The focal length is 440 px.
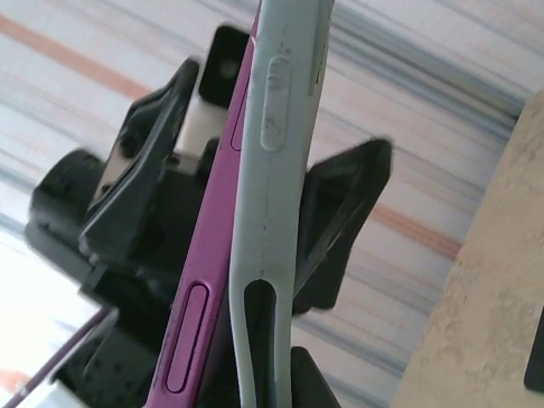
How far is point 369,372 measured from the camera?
0.745 metres

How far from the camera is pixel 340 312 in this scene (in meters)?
0.751

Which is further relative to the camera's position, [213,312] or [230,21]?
[230,21]

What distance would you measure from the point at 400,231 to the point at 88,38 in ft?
2.081

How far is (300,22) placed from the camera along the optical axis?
2.97 inches

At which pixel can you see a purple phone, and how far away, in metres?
[190, 324], 0.083 metres

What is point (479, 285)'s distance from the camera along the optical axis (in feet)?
1.957

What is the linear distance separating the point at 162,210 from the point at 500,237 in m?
0.553

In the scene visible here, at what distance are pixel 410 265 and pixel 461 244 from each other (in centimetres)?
9.9

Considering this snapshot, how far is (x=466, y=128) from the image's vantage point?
31.03 inches

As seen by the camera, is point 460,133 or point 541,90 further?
point 460,133

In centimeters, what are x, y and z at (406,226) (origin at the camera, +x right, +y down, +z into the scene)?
(23.5, 4.0, 76.9)

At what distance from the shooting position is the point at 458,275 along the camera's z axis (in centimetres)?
66.8

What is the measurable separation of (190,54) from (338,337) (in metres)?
0.552

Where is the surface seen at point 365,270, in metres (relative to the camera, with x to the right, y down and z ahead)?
(0.161, 0.115, 0.759)

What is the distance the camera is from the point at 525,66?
0.669m

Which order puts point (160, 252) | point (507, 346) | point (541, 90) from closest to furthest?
point (160, 252) < point (507, 346) < point (541, 90)

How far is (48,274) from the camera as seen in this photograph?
0.728 m
